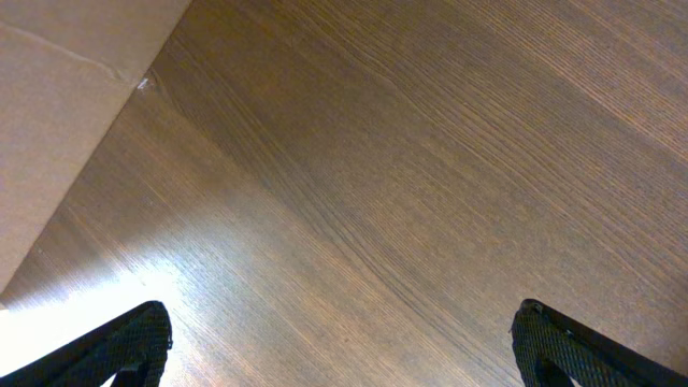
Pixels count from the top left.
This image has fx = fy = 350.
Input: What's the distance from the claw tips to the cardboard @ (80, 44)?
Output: 430 millimeters
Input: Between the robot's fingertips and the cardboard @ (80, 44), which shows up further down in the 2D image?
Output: the robot's fingertips
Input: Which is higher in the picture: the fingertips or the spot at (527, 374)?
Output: the fingertips
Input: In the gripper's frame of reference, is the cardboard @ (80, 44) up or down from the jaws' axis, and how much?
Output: up 54 millimeters
